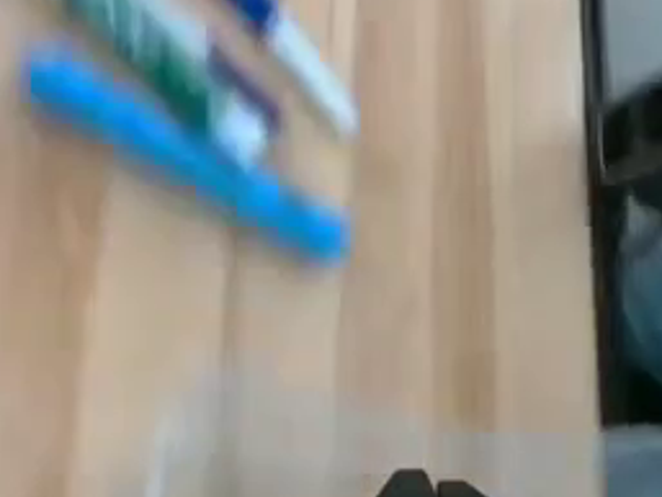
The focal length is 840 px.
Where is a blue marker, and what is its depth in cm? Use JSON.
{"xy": [78, 93], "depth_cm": 26.1}
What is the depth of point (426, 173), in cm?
35.5
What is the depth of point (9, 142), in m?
0.260
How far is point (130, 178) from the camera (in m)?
0.280
